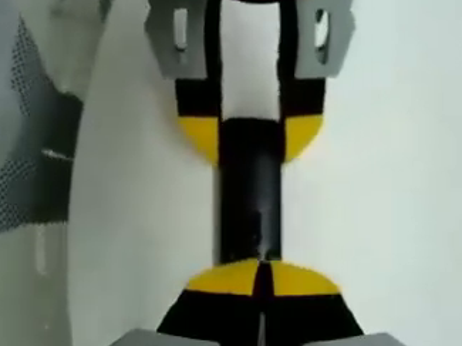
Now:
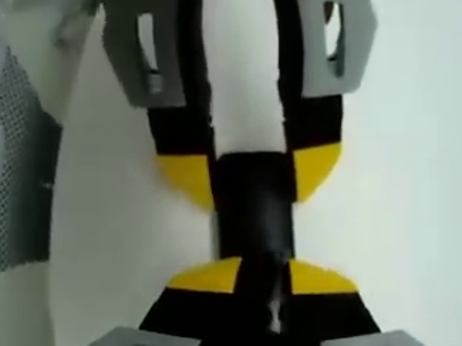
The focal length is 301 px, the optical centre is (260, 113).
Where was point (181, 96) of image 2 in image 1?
[203, 71]
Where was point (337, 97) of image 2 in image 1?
[322, 80]
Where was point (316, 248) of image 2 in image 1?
[300, 211]
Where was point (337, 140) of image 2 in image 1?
[320, 112]
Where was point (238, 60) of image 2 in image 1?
[242, 41]
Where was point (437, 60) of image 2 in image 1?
[418, 53]
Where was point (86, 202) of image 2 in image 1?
[104, 159]
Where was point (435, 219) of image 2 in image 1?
[405, 191]
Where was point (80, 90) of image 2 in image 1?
[101, 61]
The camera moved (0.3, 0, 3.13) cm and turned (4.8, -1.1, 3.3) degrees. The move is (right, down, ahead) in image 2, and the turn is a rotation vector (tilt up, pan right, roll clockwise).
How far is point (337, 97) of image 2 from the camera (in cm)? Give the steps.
In image 1: (322, 80)
Lens distortion: small
With the camera's turn undone = (322, 80) rotated by (-4.8, 1.1, -3.3) degrees = (326, 102)
Shift in x = 326 - 337 = -11 px
Pixels from centre = 326 - 260 = 66 px
Depth = (focal length * move right - pixels from centre * move ahead) / shift = (301 * 0.3 - 66 * 3.13) / (-11) = (90.3 - 206.58) / (-11) = -116.28 / (-11) = 10.6 cm
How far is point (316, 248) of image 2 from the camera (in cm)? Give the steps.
In image 1: (300, 211)
Lens distortion: too large to triangulate
Estimated depth ≈ 14.9 cm
